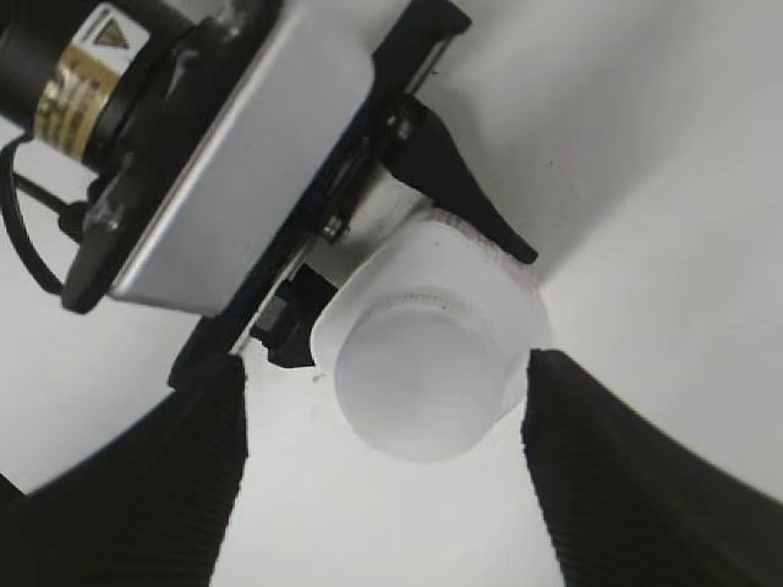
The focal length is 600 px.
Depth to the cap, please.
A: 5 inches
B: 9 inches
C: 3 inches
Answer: A
